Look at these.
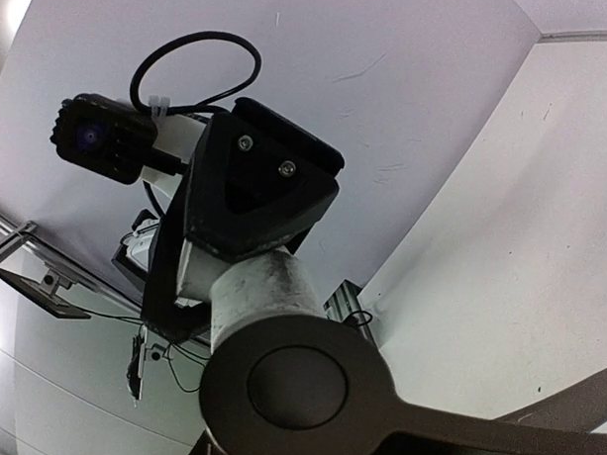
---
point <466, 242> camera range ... 21 inches.
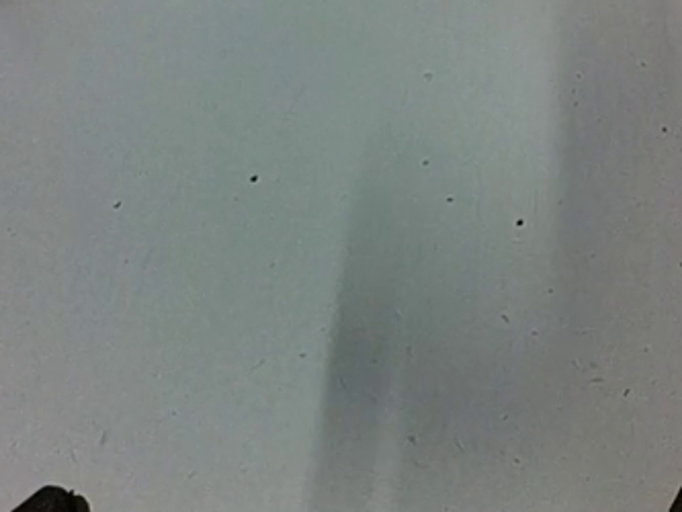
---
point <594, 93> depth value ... 8 inches.
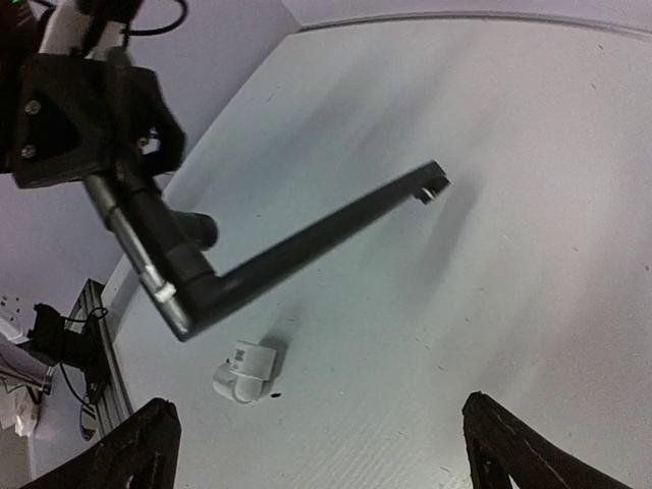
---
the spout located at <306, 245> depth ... 6 inches.
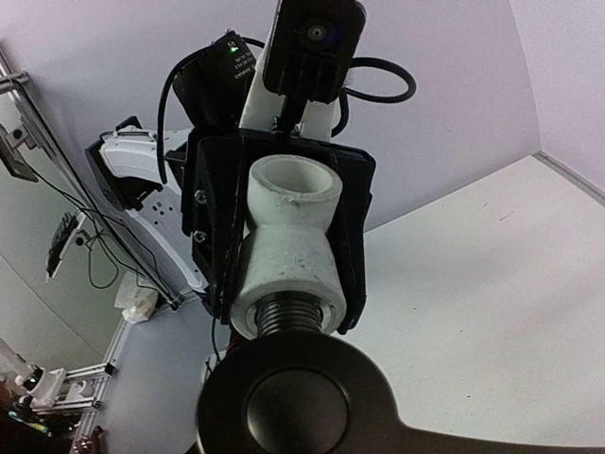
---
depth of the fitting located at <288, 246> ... 4 inches.
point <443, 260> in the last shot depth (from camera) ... 22 inches.
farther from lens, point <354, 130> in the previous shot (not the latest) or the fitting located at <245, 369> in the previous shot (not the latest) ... Point <354, 130> in the previous shot (not the latest).
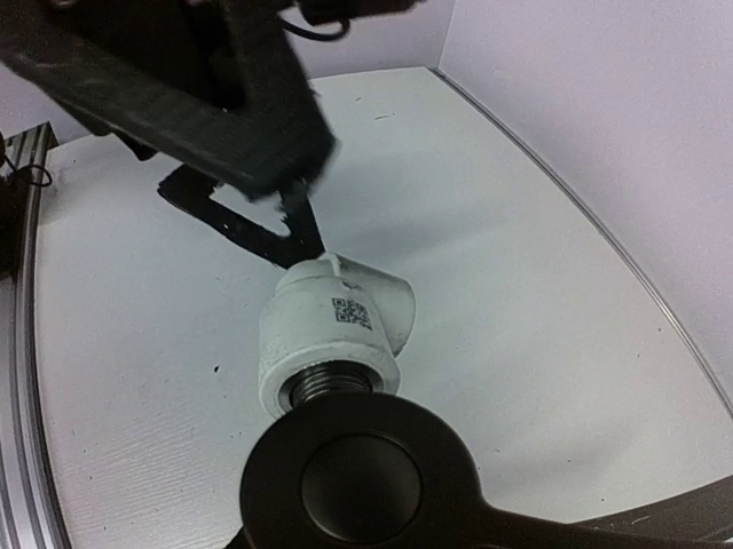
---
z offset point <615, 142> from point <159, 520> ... 9 inches.
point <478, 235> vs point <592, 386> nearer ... Point <592, 386>.
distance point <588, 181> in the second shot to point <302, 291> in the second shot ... 4 inches.
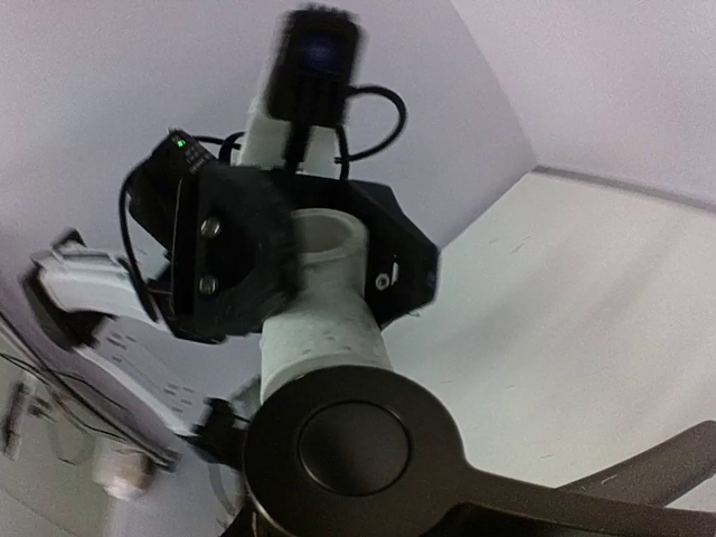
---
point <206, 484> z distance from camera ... 24 inches.
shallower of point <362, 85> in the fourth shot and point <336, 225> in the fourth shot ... Point <336, 225> in the fourth shot.
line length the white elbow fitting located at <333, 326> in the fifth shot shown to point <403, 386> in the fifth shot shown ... 10 inches.
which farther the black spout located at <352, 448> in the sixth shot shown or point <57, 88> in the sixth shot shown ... Point <57, 88> in the sixth shot shown.
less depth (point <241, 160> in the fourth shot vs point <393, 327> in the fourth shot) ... Point <241, 160> in the fourth shot.
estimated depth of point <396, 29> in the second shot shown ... 9 inches.
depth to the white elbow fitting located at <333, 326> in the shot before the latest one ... 4 inches.
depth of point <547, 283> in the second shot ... 8 inches.
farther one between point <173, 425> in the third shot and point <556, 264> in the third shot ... Point <556, 264> in the third shot.
